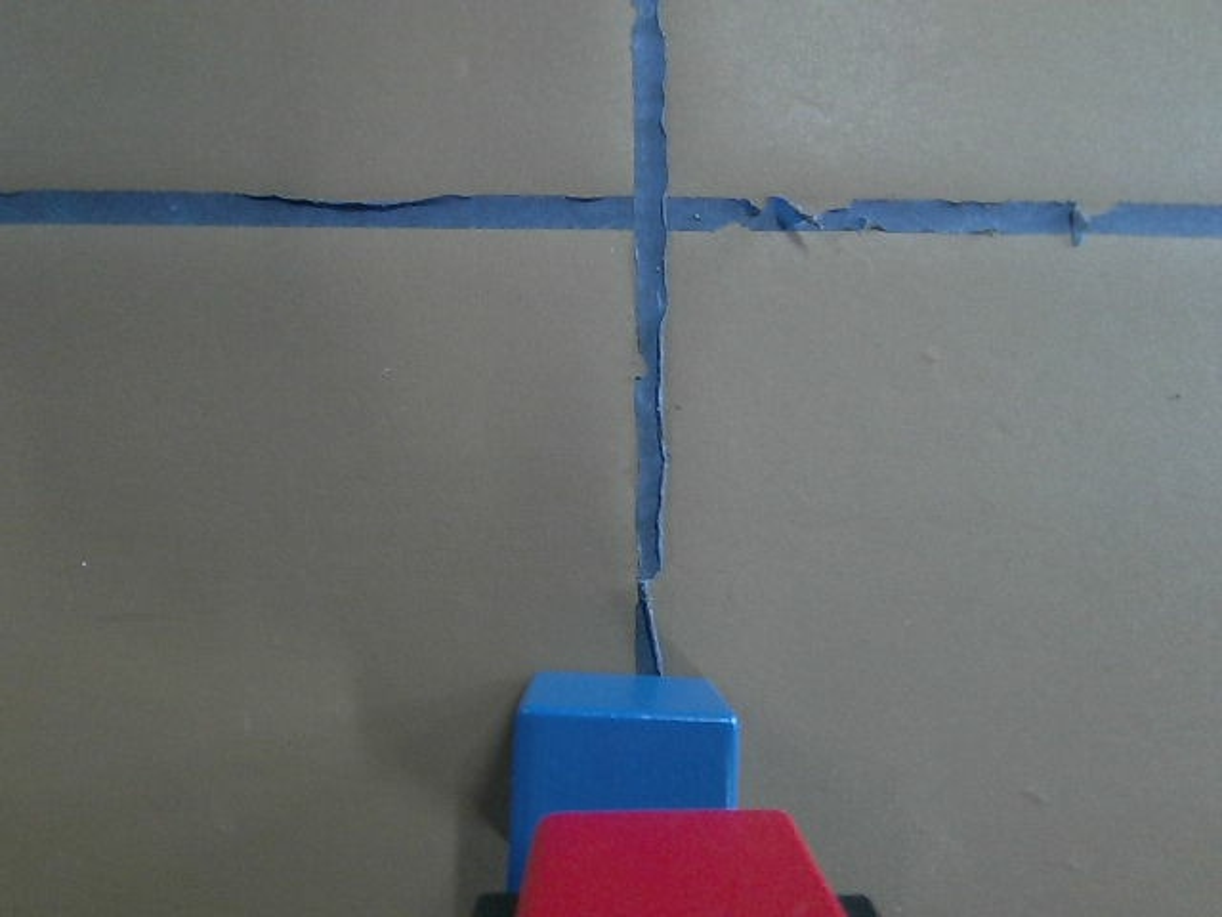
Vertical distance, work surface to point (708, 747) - 0.051 meters.
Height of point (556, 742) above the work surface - 0.051 meters.
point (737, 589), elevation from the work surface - 0.000 meters.
